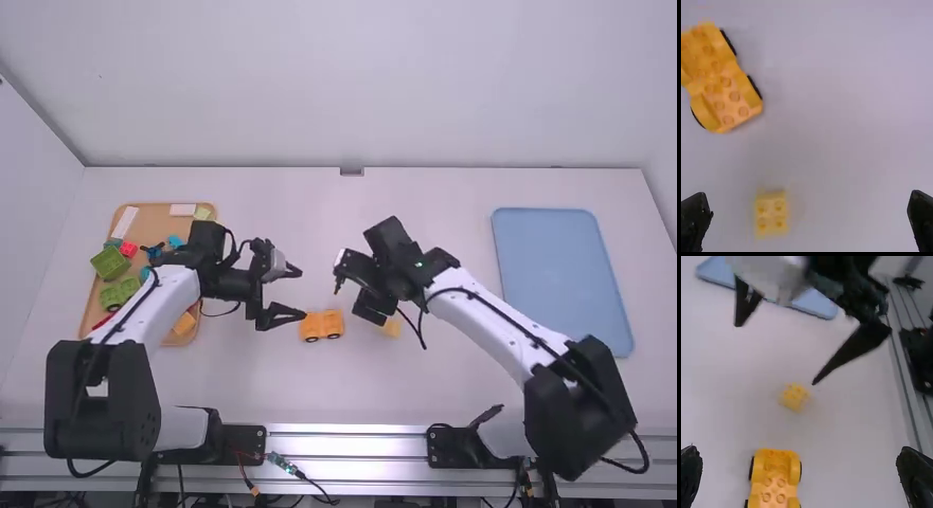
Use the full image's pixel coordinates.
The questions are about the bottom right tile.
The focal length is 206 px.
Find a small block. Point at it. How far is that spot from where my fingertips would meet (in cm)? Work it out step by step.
Where the fingertips would meet: at (797, 458), depth ≈ 9.5 cm
Small block: at (795, 396), depth ≈ 32.0 cm
Ahead = object depth - fingertip depth = 32.0 - 9.5 = 22.5 cm
Right of the fingertips ≈ -0.3 cm
Down from the fingertips ≈ -1.5 cm
Straight-line distance = √(ahead² + right² + down²) = √(22.5² + (-0.3)² + (-1.5)²) = 22.6 cm
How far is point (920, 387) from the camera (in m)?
0.39
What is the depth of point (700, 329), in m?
0.39
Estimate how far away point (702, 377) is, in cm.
32.5
